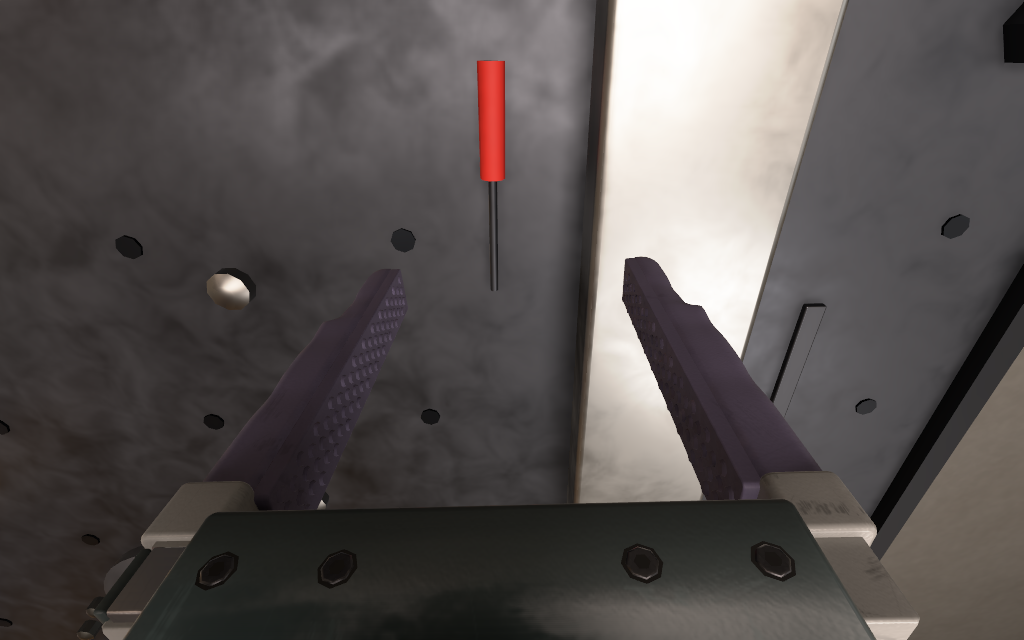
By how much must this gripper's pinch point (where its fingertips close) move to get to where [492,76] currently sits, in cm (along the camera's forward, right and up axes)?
(18.2, -1.5, 17.5)

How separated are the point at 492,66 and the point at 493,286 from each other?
7.52 inches

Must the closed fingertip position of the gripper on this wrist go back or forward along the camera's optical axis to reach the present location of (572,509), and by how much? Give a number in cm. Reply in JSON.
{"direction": "back", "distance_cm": 10.7}

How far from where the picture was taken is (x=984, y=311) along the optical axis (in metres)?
0.486

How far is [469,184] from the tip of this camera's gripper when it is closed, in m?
0.271

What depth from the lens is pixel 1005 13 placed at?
13.75 inches

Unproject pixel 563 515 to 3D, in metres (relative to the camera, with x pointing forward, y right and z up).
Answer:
(0.060, 0.007, -0.026)

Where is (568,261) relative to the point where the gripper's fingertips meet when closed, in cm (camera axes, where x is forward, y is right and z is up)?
(28.4, 5.6, 4.5)

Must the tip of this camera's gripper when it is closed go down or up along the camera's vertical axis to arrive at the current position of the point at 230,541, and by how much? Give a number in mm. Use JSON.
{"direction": "down", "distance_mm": 43}

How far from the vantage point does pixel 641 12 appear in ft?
0.974

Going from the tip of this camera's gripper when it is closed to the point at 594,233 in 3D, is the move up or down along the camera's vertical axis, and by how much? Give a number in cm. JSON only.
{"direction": "up", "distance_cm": 5.9}

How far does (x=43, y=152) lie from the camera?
0.395m

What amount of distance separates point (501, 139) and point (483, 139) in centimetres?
1.5

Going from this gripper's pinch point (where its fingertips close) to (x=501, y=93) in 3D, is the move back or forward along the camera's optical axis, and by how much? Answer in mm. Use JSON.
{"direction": "forward", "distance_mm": 191}

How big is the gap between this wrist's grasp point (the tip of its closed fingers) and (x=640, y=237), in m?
0.241

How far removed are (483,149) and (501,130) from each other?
0.021 m

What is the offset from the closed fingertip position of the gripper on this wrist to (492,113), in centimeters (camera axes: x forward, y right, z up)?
(19.5, -1.6, 15.2)

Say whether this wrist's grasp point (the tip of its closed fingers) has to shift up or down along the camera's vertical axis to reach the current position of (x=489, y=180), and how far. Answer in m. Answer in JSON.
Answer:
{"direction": "up", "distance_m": 0.107}

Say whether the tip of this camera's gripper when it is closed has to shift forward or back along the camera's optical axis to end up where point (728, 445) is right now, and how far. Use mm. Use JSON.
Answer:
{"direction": "back", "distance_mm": 85}

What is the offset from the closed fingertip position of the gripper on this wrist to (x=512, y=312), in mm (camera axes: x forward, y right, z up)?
(314, 0, -5)
